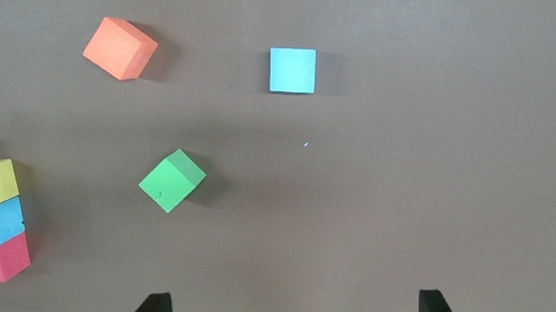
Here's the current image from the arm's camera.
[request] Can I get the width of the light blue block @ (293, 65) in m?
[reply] 0.060 m
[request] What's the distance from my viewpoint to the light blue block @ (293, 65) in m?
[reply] 0.567 m
